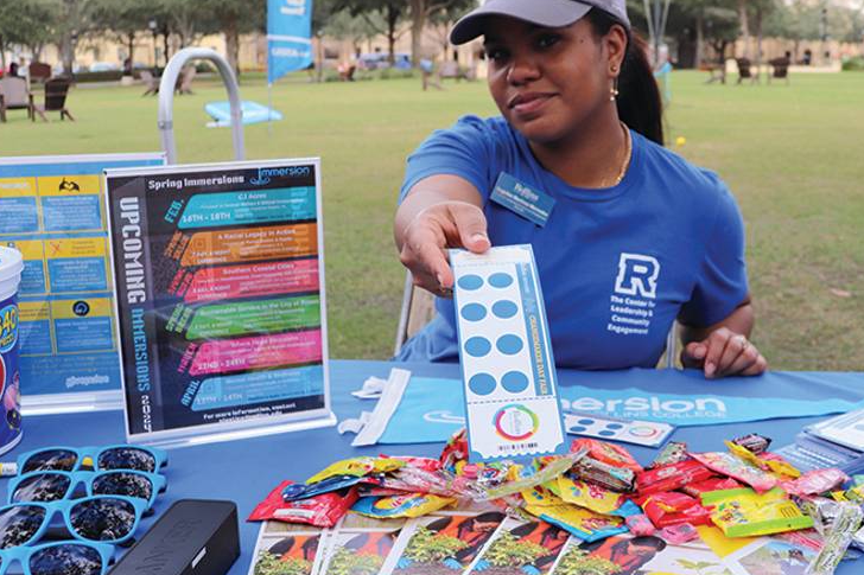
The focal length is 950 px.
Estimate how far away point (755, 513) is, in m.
1.023
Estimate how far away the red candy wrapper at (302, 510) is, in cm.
105.2
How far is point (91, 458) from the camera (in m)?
1.152
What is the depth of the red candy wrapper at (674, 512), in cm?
103.4
